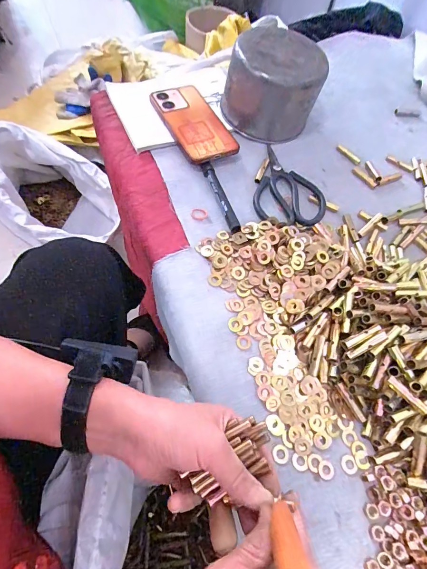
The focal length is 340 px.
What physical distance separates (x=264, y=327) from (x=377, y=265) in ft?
0.522

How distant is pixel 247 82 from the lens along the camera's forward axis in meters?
0.462

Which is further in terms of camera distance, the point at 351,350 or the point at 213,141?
the point at 213,141

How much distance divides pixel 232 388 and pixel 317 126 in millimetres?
423

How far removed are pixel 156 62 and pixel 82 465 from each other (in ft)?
3.065

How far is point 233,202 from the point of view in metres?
0.458

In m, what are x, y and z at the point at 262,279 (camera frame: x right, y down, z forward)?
(0.058, -0.005, 0.400)

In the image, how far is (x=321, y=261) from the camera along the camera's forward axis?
40.0cm

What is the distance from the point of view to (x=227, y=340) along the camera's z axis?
1.203 ft

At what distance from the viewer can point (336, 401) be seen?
0.351 meters

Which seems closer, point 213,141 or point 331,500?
point 331,500

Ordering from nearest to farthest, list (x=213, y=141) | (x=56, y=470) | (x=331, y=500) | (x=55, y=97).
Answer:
1. (x=331, y=500)
2. (x=56, y=470)
3. (x=213, y=141)
4. (x=55, y=97)

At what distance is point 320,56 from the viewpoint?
0.450m

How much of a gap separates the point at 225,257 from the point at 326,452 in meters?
0.233

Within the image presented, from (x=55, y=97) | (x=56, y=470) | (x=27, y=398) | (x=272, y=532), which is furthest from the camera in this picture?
(x=55, y=97)

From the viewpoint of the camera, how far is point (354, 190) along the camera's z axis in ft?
1.617

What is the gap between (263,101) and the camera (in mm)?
465

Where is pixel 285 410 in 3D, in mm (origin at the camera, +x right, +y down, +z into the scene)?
(72, 127, 340)

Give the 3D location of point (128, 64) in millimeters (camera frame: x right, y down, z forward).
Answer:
(-220, -569, 868)

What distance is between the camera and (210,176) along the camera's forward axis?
455 mm

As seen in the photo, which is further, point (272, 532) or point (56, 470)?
point (56, 470)

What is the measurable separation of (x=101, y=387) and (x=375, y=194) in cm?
44.1

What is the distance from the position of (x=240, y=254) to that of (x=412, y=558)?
0.326 meters
